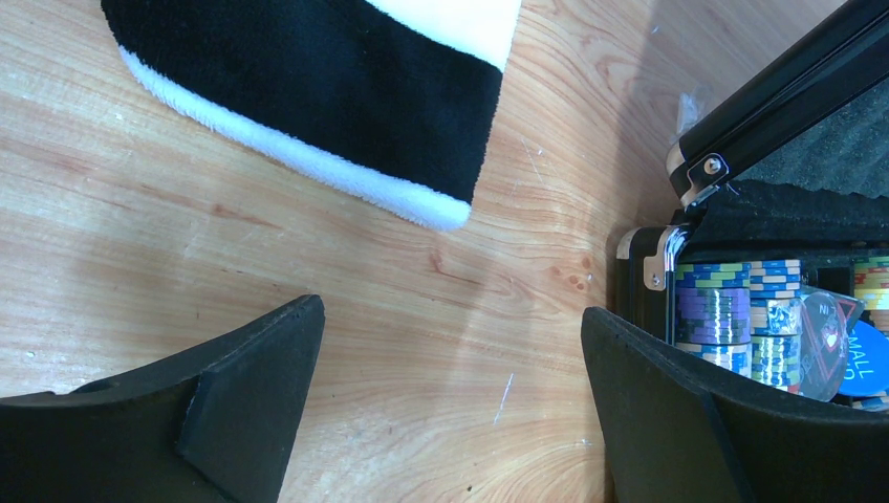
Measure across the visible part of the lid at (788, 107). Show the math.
Physical size ≈ 2.5 cm
Edges: (760, 72), (807, 130)
Size in the image = √((807 - 760)² + (130 - 72)²) = 75 px
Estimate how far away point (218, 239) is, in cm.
13.8
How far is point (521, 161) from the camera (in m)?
0.19
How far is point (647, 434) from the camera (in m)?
0.10
